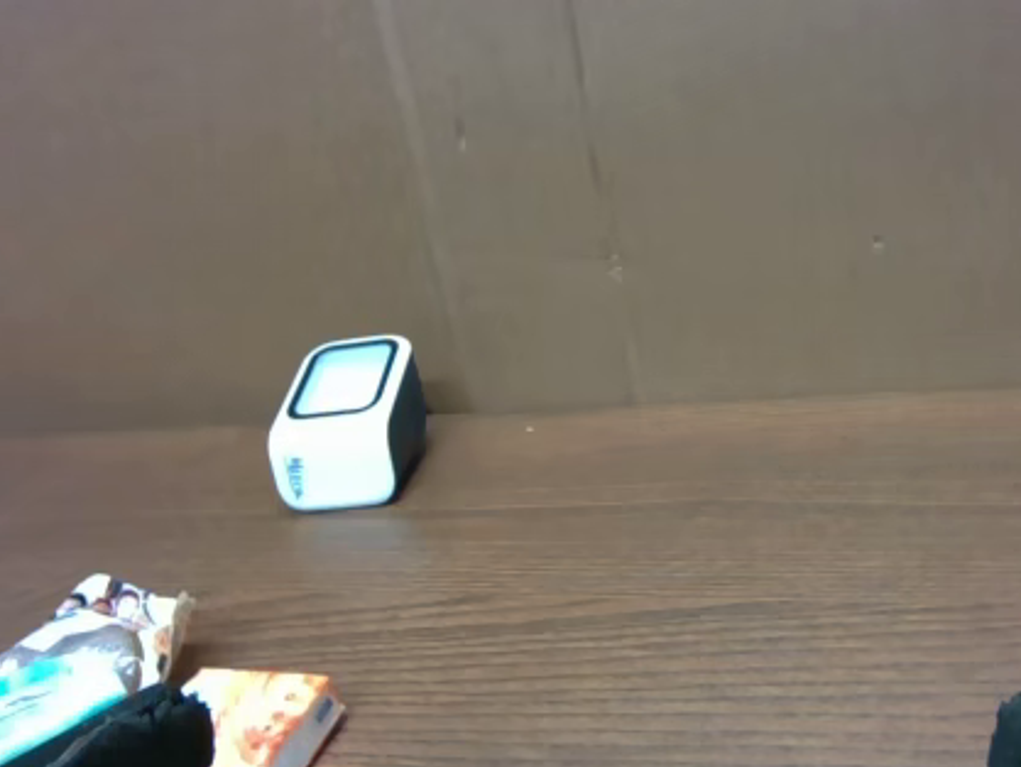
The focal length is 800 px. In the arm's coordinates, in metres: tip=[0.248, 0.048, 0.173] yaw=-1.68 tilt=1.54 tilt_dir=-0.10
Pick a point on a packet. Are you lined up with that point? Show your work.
Packet: at (30, 687)
Going straight down, the gripper lands: below the picture
Error right in the picture ≈ -0.272 m
Error up in the picture ≈ 0.181 m
Picture right, in the arm's axes = (cos(yaw), sin(yaw)) = (cos(-1.68), sin(-1.68)) = (-0.109, -0.994)
Picture up, in the arm's axes = (-sin(yaw), cos(yaw)) = (0.994, -0.109)
Move = error right × picture right + error up × picture up = -0.272 × (-0.109, -0.994) + 0.181 × (0.994, -0.109) = (0.210, 0.251) m
Target = tip + move = (0.248, 0.048) + (0.210, 0.251) = (0.458, 0.299) m
Length of the move = √(0.210² + 0.251²) = 0.327 m
Lined up (within 0.02 m)? 0.327 ≥ 0.02, so no
